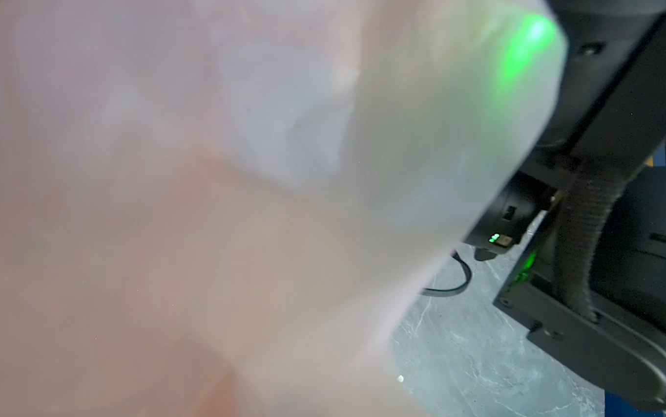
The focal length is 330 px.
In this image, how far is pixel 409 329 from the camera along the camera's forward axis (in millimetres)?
381

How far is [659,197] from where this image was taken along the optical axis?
0.150m

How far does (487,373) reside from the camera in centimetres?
44.7

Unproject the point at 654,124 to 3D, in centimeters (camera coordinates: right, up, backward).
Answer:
(9.4, 2.3, -10.9)

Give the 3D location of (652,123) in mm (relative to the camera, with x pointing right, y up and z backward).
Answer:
(94, 23, -109)

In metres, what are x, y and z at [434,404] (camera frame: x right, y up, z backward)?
(0.118, -0.218, -0.393)

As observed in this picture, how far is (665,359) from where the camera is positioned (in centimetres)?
12.9

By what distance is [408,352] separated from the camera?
378mm

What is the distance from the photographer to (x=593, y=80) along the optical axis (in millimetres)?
107

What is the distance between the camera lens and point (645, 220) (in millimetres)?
143

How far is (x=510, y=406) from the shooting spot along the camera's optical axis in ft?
1.535

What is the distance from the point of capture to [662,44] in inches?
4.01

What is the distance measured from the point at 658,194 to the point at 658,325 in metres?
0.052
